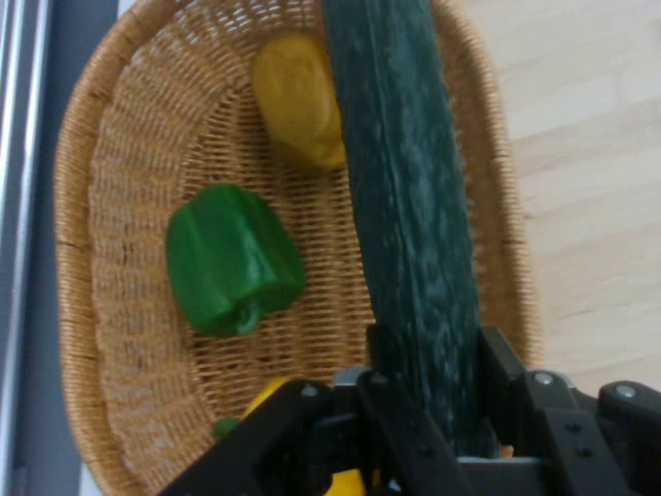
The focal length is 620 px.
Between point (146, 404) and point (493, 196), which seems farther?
point (146, 404)

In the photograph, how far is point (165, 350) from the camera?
409mm

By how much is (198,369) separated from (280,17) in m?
0.24

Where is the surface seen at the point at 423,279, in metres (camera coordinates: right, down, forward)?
(0.023, 0.008, 0.156)

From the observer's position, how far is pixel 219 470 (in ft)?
0.34

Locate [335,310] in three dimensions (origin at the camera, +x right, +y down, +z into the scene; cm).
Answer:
(0.3, 4.0, 39.3)

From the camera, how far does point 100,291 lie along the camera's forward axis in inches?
15.31

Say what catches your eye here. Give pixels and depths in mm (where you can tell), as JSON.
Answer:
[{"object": "yellow pepper", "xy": [270, 392]}, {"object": "cucumber", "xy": [408, 206], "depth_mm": 157}, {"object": "basket", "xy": [102, 310], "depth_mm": 386}, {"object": "green pepper", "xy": [232, 258], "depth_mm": 355}]

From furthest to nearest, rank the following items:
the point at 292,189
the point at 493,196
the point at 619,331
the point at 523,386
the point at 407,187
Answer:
1. the point at 292,189
2. the point at 619,331
3. the point at 493,196
4. the point at 407,187
5. the point at 523,386

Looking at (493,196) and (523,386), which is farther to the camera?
(493,196)

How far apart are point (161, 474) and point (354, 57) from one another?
297mm

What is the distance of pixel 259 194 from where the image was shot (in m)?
0.42

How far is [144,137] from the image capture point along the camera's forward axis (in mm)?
422

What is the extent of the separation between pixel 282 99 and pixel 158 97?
0.11 meters

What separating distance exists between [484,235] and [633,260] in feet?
0.32

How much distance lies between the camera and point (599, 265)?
0.37m

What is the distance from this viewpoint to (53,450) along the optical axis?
477 millimetres

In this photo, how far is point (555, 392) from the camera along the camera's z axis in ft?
0.42
